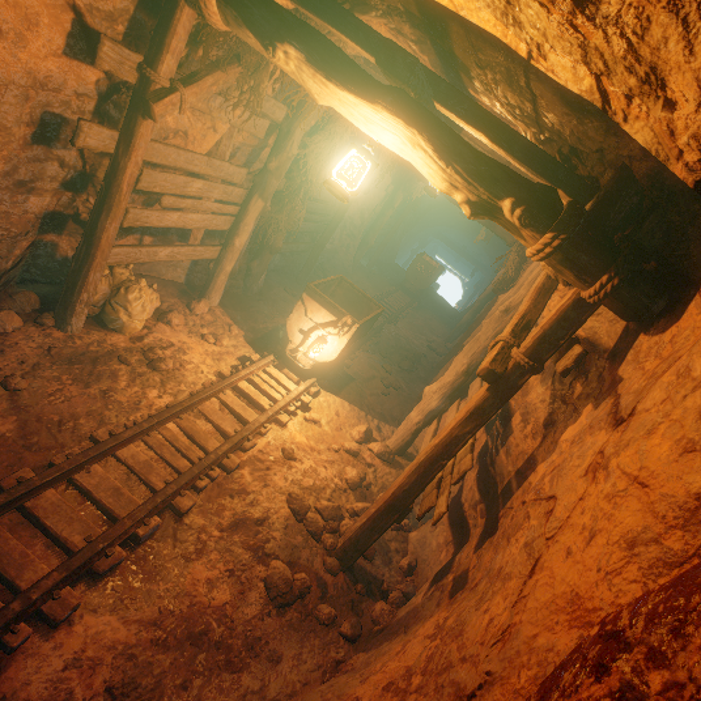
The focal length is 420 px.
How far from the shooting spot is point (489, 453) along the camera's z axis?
15.3 feet

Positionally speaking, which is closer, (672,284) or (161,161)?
(672,284)

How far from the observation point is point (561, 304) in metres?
3.16

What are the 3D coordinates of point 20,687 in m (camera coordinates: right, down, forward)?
(-2.00, 2.05, 2.57)

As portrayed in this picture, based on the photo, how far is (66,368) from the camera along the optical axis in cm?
464

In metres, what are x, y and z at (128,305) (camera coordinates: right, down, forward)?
(-2.77, -0.56, 5.37)

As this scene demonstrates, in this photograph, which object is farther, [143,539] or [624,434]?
[143,539]

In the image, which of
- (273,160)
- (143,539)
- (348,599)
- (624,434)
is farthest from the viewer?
(273,160)

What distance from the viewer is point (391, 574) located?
4.92m

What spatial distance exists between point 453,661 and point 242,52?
5471 millimetres

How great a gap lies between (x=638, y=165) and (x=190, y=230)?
6.15m

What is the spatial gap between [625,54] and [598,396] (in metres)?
2.40

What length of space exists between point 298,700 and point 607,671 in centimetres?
258

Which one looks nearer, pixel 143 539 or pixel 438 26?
pixel 438 26

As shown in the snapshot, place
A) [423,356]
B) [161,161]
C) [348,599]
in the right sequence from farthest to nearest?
[423,356] > [161,161] > [348,599]

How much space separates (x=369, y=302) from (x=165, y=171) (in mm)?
3808

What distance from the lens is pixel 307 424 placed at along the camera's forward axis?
6374 millimetres

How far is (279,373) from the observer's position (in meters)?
6.72

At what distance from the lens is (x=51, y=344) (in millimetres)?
4792

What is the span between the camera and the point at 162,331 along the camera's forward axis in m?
6.10

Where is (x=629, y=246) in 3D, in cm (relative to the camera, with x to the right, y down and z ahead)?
(185, -69, 273)

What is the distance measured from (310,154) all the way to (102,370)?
464 cm

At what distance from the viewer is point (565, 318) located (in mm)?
3133
